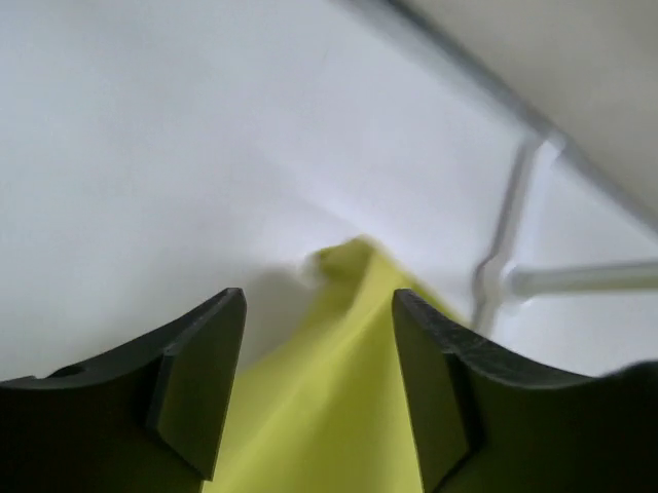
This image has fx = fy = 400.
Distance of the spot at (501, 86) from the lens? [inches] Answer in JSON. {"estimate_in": 18.2}
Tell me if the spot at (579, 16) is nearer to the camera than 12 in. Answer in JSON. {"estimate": false}
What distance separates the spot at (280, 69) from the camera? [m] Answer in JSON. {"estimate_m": 0.385}
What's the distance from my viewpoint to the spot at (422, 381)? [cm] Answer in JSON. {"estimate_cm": 10.8}
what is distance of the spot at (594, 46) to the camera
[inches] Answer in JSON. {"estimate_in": 15.2}
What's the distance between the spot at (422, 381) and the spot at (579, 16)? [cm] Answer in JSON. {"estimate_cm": 41.6}
